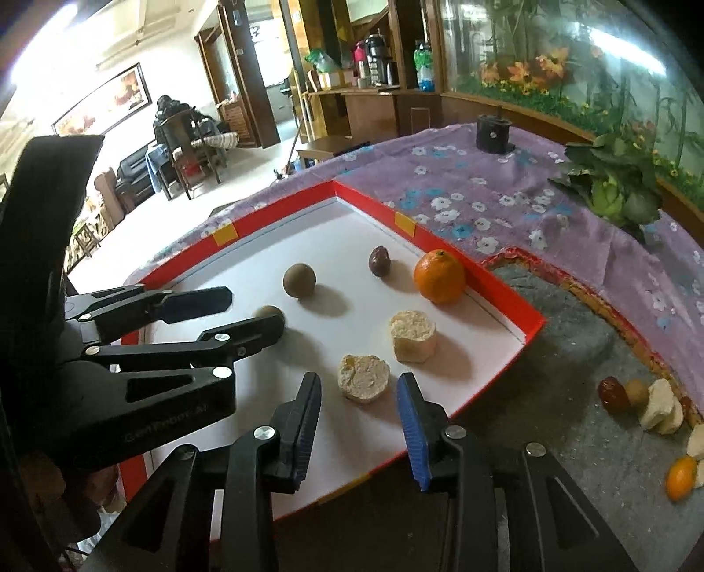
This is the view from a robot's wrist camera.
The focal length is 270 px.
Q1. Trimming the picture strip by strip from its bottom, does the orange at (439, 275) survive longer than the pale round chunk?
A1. yes

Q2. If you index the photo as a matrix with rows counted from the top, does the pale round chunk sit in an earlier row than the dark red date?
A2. no

